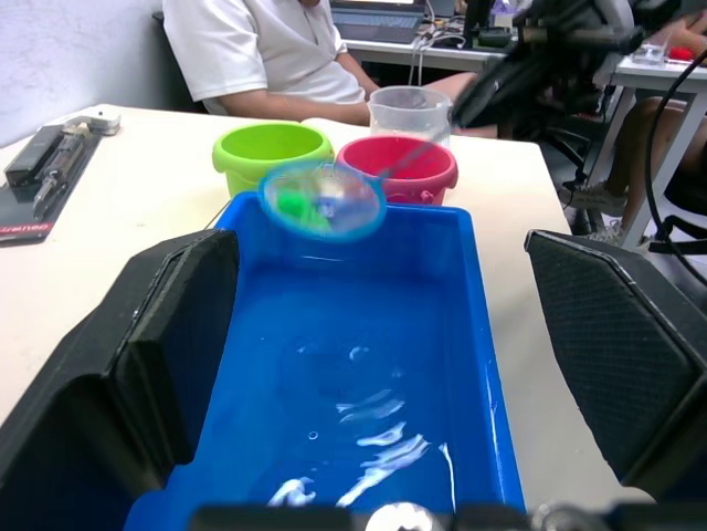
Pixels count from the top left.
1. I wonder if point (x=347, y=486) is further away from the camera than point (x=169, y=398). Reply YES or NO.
YES
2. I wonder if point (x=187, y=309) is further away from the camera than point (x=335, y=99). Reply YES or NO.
NO
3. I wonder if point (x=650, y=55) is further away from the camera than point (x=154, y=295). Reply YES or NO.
YES
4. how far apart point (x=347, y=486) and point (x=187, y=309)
18.8 cm
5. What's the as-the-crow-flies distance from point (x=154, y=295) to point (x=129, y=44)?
95.0 cm
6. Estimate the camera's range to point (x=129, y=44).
81.7 cm
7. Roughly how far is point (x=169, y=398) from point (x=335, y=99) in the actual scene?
90.1 cm
